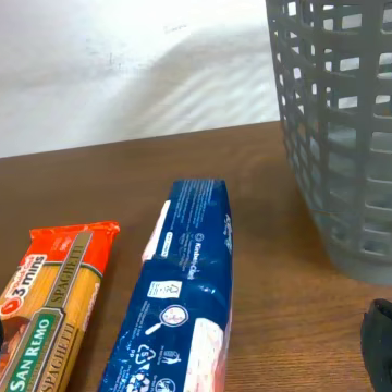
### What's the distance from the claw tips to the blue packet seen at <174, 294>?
13.9 cm

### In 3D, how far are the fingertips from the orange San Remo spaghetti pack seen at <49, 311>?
23.2 cm

